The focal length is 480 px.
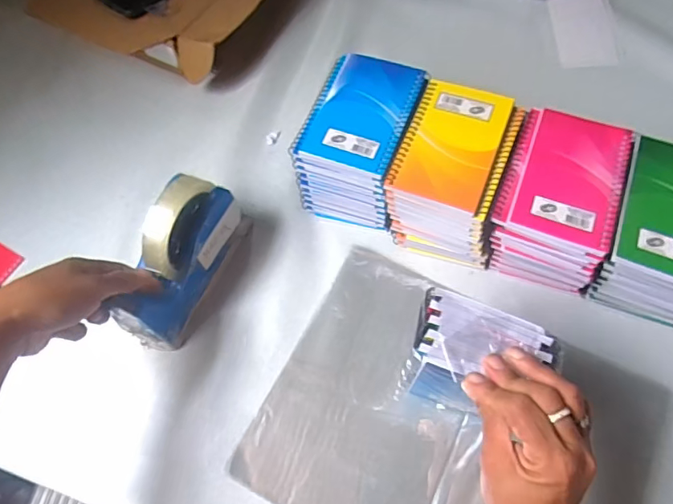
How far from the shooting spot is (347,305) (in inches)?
19.26

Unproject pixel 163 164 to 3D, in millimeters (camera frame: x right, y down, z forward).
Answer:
(-207, -104, 574)

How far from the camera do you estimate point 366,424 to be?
442mm

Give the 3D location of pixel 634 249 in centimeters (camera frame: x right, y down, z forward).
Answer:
(24.0, -0.2, 38.7)

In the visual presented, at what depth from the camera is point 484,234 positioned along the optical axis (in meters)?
0.43

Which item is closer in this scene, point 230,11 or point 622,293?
point 622,293

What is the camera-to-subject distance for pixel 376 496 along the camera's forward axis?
418 millimetres

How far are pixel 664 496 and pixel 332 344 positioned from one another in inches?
12.41

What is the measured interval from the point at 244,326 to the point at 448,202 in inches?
9.31

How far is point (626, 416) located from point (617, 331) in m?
0.08

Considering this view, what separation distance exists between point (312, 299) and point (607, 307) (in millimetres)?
292

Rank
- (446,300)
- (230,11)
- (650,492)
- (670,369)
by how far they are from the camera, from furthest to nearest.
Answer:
(230,11) > (670,369) > (650,492) > (446,300)

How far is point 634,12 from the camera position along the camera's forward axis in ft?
2.09

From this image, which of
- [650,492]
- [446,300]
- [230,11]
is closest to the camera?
[446,300]

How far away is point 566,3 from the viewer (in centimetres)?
64.1

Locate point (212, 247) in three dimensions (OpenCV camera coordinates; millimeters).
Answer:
(-123, -4, 476)

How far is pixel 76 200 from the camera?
56.8cm

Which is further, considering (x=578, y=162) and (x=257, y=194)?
(x=257, y=194)

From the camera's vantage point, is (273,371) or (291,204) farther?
(291,204)

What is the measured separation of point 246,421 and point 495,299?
0.27 metres

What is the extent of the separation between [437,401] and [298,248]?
209mm

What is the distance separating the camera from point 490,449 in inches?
12.32

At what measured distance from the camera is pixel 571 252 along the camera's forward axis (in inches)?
15.84
